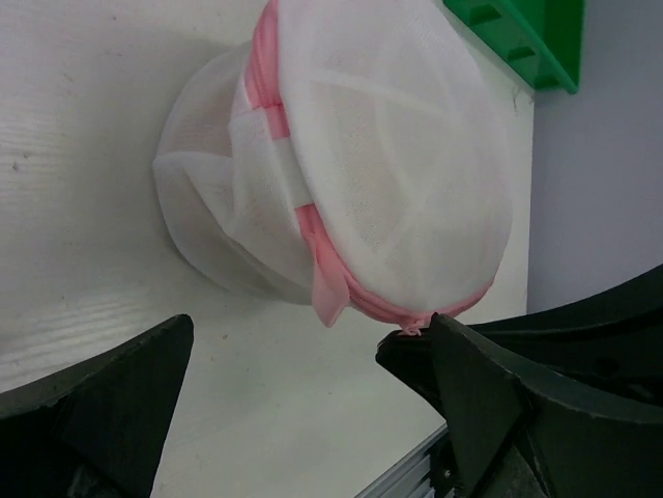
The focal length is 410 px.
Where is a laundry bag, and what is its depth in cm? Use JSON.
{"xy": [333, 156], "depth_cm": 13.8}
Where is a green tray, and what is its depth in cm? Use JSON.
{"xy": [535, 35], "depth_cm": 47.6}
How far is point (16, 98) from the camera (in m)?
0.176
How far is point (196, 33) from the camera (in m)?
0.235
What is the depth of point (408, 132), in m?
0.156
